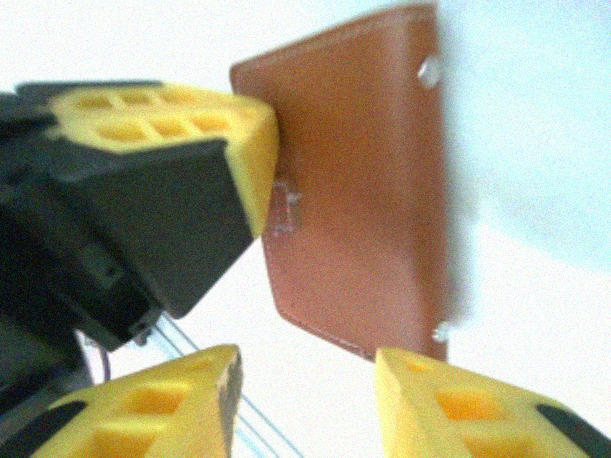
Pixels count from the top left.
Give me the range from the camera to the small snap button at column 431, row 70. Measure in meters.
0.093m.
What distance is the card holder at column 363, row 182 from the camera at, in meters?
0.110m.
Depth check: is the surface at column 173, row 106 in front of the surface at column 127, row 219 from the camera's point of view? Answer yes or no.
No.
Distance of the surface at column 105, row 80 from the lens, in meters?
0.220m.
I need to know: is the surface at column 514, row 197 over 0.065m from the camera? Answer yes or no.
Yes.
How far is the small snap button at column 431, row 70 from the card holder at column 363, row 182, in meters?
0.034m.
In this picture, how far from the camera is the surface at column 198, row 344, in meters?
0.286m.
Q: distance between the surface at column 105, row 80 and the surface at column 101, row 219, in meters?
0.179m.
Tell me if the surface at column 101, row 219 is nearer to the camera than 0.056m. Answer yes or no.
No.
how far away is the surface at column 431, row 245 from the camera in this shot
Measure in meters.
0.107m.
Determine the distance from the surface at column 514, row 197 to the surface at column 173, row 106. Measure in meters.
0.100m.
